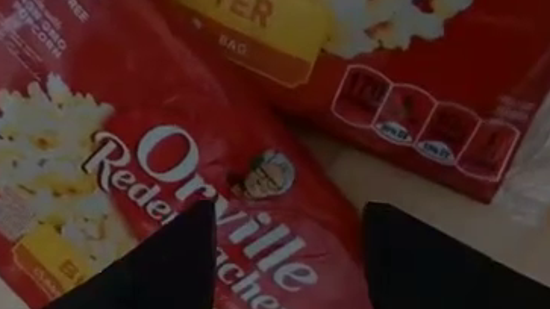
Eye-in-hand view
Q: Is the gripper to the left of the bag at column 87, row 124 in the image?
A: no
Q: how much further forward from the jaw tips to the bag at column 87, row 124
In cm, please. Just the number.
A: 1.9
